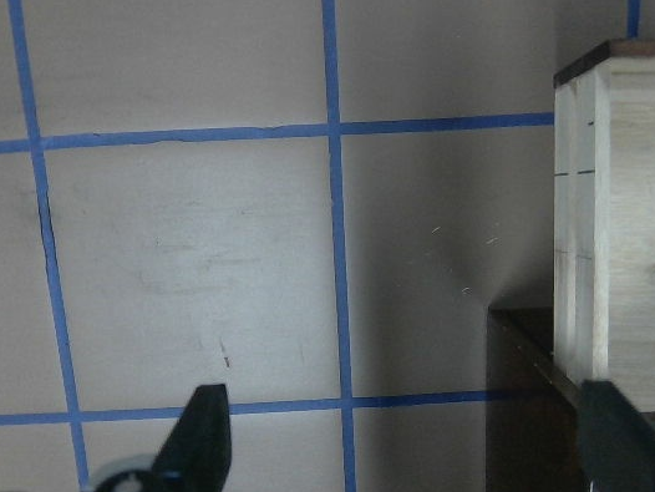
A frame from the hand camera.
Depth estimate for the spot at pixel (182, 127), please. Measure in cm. It's roughly 47 centimeters from the lens.
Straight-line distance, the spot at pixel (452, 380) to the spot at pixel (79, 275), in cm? The distance is about 33 centimeters.
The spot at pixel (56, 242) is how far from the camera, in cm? Depth: 48 centimeters.
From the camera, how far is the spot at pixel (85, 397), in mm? Depth: 502 millimeters.
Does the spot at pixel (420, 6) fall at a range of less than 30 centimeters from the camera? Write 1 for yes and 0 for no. 0
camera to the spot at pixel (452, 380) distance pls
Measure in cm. 49 centimeters, roughly.
